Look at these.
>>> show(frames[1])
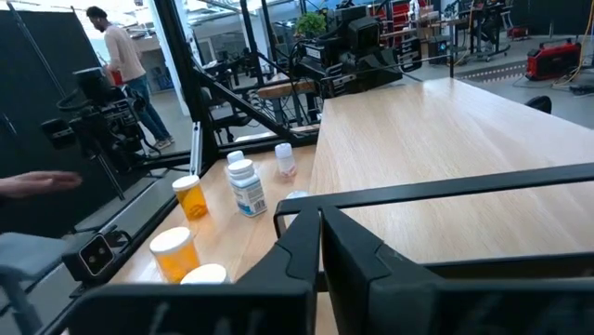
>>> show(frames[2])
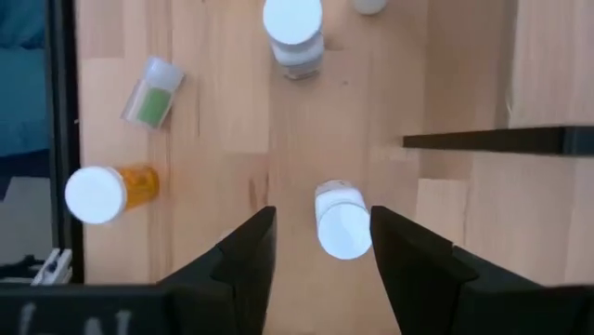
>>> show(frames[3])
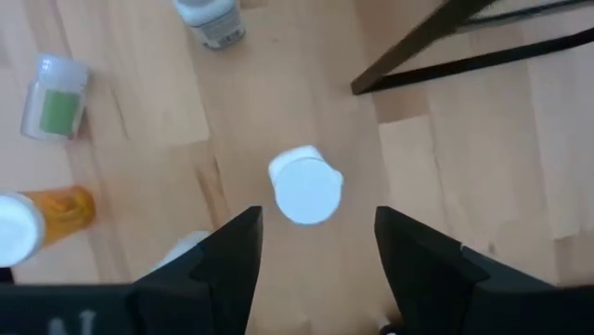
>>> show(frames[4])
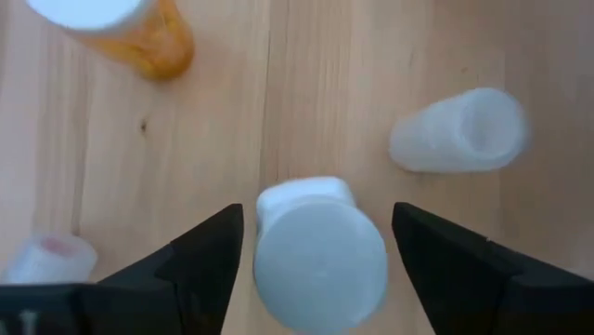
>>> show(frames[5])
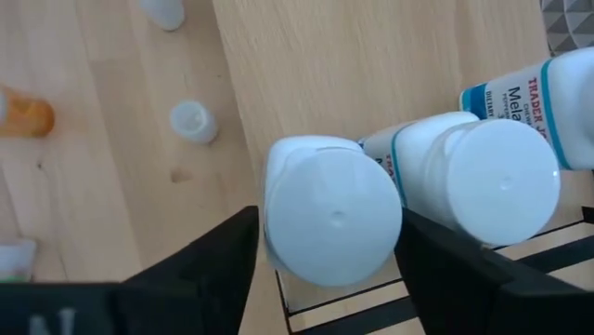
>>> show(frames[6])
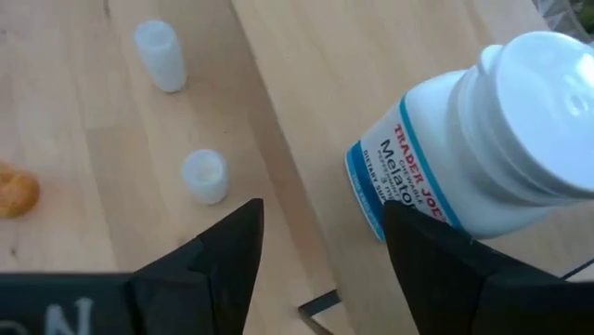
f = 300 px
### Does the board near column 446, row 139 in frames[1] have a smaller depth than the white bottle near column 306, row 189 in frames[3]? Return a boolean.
false

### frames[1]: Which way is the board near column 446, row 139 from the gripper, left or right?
right

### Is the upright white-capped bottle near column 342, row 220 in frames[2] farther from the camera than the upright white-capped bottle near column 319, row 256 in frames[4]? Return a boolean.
true

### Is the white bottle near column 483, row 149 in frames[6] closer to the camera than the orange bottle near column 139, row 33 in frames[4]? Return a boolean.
true

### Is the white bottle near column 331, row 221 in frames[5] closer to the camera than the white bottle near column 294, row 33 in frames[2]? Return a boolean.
true

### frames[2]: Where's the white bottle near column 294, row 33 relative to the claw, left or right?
left

